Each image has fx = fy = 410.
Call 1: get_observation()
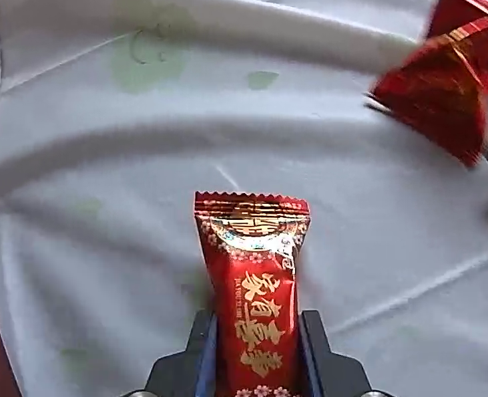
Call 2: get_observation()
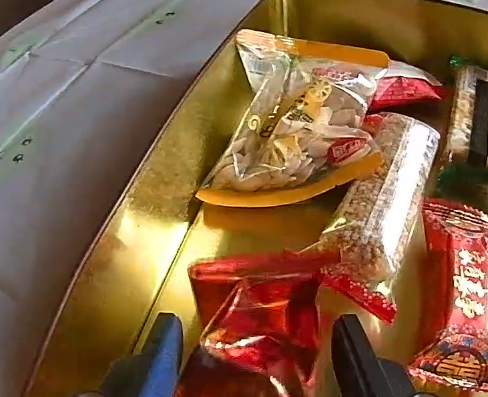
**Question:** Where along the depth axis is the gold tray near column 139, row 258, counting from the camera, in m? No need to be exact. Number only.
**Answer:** 0.14

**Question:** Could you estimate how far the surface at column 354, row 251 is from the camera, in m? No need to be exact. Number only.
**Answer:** 0.14

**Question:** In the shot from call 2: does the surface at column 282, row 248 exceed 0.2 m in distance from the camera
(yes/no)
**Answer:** No

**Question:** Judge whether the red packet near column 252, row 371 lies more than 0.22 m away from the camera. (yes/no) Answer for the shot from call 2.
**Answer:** No

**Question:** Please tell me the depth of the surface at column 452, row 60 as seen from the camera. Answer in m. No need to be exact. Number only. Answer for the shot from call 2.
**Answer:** 0.23

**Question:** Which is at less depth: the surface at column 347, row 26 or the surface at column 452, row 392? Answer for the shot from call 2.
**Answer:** surface at column 452, row 392

